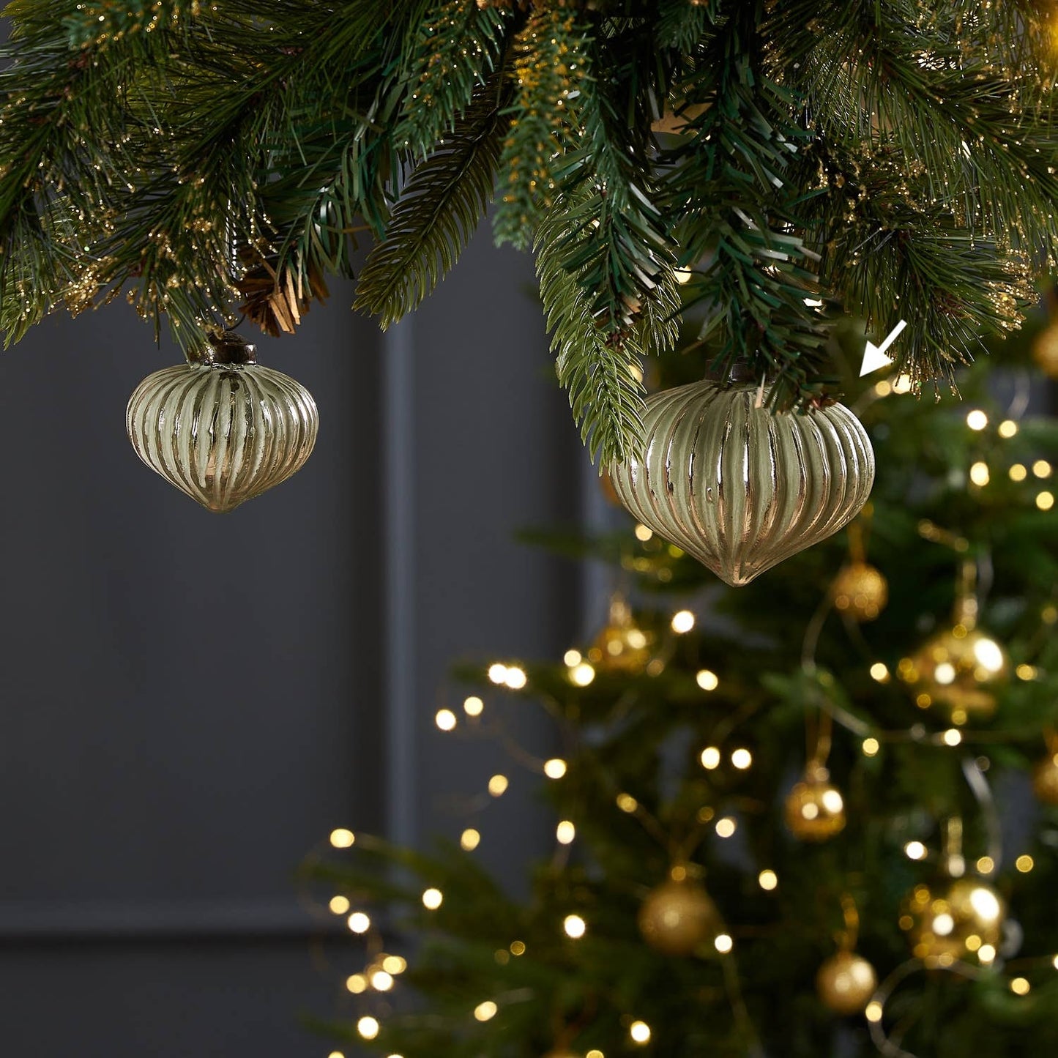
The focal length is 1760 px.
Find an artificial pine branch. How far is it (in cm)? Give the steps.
Pixel: (436, 213)
Edge pixels: (379, 321), (499, 77)
Size in the image = √((499 − 379)² + (321 − 77)²) = 272 px
Real size ≈ 10.0 cm
Depth = focal length × real size / size in the image = 1760 × 10.0 / 272 = 64.7 cm
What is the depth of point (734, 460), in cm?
55.8
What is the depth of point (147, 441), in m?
0.64
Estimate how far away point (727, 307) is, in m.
0.54
